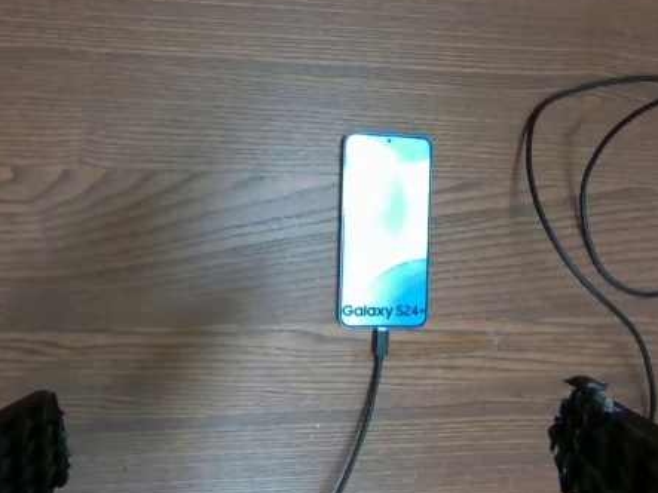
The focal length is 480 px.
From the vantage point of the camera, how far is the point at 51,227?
13.63 inches

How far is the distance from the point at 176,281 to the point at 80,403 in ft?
0.381

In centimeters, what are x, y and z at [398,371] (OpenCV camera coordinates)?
(5.8, 10.6, 41.3)

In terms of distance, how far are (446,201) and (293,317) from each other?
163mm

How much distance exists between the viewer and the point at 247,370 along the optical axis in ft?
1.255

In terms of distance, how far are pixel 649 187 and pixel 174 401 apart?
0.466 metres

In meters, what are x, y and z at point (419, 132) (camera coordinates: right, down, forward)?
(0.076, -0.096, 0.414)

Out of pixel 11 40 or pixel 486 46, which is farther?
pixel 486 46

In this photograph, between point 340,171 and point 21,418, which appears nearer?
point 21,418

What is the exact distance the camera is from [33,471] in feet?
0.251

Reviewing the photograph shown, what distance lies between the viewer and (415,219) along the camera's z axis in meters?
0.405

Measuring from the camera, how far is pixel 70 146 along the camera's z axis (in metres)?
0.349

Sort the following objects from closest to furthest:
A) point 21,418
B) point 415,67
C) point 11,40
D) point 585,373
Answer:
point 21,418
point 11,40
point 415,67
point 585,373

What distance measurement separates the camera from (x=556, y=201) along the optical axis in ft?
1.461

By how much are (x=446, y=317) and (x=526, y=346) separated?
0.271 ft

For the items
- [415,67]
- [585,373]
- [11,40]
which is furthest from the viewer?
[585,373]

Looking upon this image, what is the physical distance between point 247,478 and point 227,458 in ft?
0.078

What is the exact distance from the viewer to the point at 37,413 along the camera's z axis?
0.077m

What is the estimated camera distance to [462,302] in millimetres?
425

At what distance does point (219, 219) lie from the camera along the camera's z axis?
0.375 meters

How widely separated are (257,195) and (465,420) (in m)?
0.265

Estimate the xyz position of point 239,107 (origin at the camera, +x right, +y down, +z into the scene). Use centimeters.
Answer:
(-7.1, -11.0, 37.8)

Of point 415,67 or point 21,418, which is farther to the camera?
point 415,67
